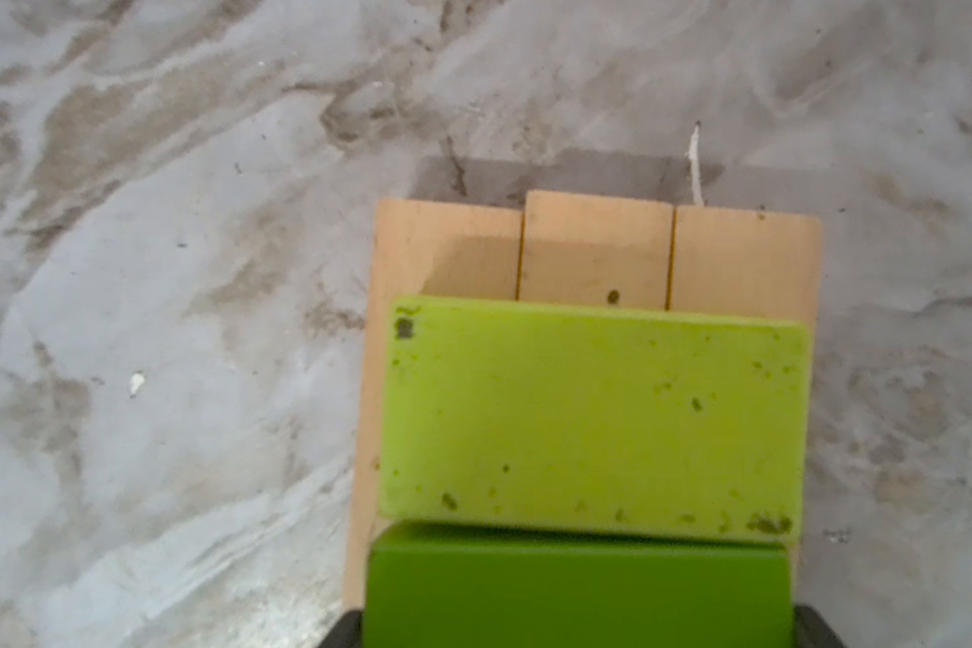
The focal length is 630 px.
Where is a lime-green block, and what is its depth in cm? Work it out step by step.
Pixel: (558, 418)
Endpoints: (383, 407), (804, 433)
Size in pixels = √((804 - 383)² + (433 - 407)²) = 422 px
Real size ≈ 5.9 cm
Depth = focal length × real size / size in pixels = 630 × 5.9 / 422 = 8.8 cm
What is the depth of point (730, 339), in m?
0.089
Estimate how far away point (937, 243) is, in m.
0.119
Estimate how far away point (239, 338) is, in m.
0.119
